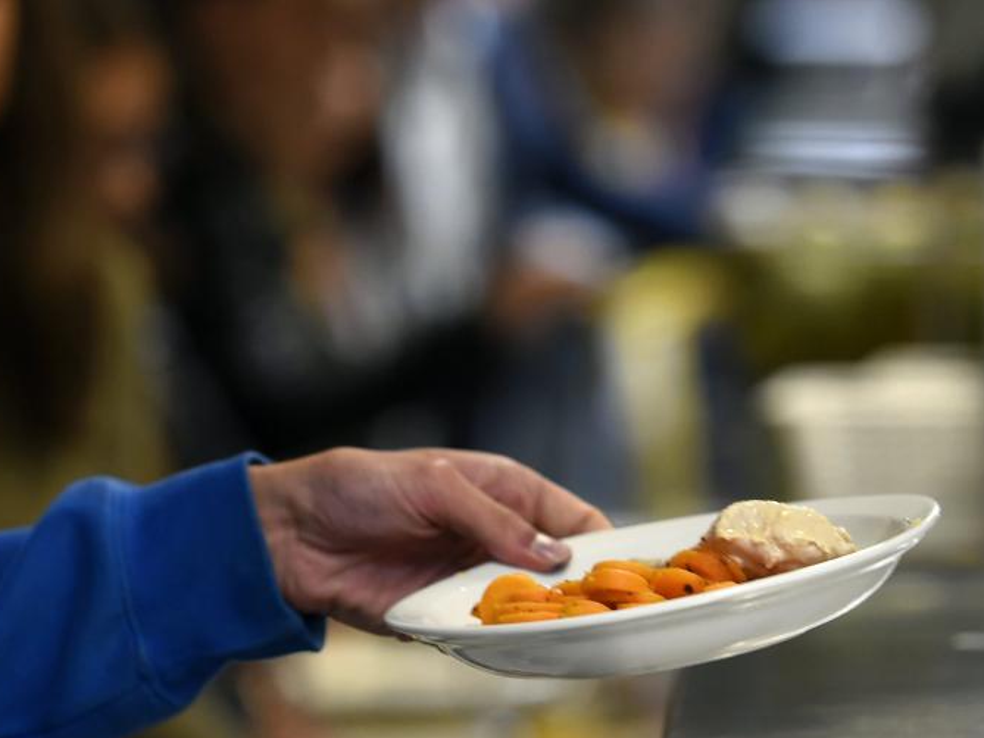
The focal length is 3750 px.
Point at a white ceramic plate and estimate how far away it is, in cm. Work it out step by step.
Position in the image: (669, 618)
Edge pixels: (391, 627), (925, 534)
Size in pixels = sqrt((925 - 391)**2 + (627 - 534)**2) = 542 px
Real size ~ 22.5 cm
Distance = focal length * real size / size in pixels = 3750 * 22.5 / 542 = 155.7 cm
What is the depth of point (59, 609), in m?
1.826
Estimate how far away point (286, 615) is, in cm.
179.8
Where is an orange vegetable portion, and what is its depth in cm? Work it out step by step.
Position in the image: (608, 587)
Edge pixels: (471, 609), (743, 568)
Size in pixels = sqrt((743 - 471)**2 + (609 - 568)**2) = 275 px
Real size ~ 11.7 cm
Distance = focal length * real size / size in pixels = 3750 * 11.7 / 275 = 159.5 cm
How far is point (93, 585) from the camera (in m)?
1.818
